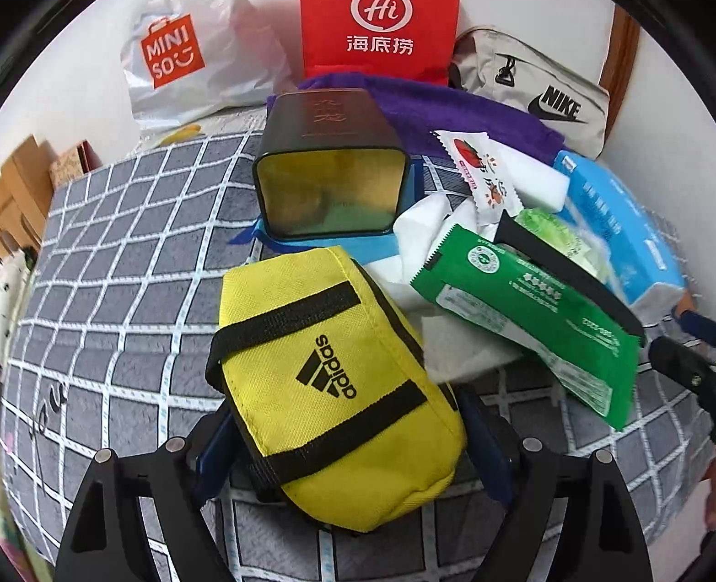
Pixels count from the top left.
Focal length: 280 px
The distance between the lens and the spot at x=292, y=524 is 8cm.
The estimated depth of the spot at x=424, y=219 from the camera is 15cm.
As far as I can tell, the spot at x=185, y=197 is 19cm from the camera.
